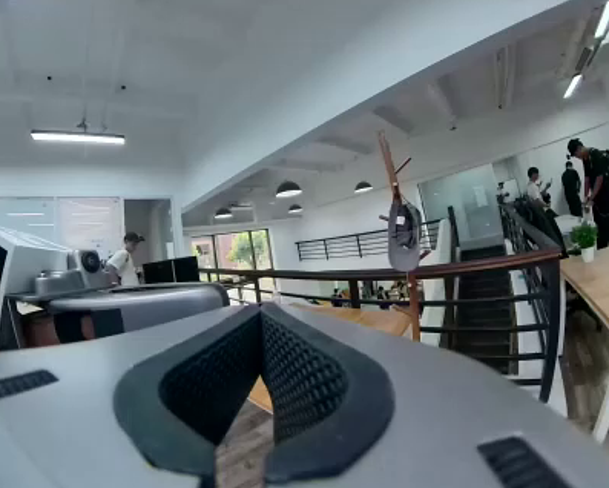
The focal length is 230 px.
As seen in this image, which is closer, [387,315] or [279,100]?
[387,315]

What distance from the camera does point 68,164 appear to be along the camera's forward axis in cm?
240.7

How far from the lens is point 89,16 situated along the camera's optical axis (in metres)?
1.012

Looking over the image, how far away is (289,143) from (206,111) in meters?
2.015

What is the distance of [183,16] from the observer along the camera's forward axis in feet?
5.022

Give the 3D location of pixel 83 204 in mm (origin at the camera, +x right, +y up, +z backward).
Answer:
(-3509, 473, -2681)

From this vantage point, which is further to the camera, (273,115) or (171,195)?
(171,195)

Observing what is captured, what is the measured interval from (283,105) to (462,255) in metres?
6.435

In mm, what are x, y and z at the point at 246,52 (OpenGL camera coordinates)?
(-636, 2286, -2140)

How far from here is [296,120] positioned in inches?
72.96

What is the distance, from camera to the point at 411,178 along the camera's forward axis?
6155 mm

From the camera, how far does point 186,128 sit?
346.2 centimetres

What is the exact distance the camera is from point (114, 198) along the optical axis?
9.939ft

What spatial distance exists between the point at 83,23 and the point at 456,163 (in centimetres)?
756.8

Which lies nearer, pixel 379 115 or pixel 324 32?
pixel 324 32

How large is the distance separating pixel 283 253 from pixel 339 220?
2.283 meters

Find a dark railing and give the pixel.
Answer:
(447, 278)

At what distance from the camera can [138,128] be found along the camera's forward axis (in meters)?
3.072
